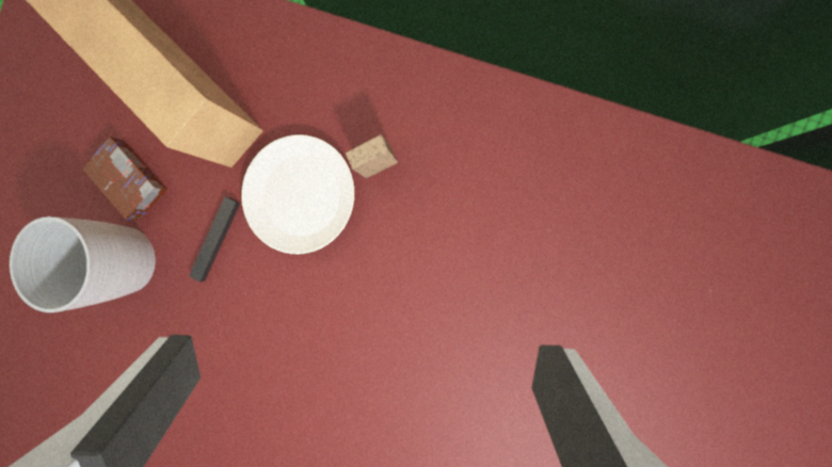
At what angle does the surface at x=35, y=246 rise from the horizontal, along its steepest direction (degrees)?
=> Approximately 89°
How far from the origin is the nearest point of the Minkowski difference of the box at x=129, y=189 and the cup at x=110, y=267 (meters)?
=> Approximately 0.01 m
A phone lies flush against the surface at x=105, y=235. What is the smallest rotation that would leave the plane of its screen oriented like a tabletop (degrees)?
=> Approximately 87°
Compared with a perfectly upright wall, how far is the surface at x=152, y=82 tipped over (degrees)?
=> Approximately 90°
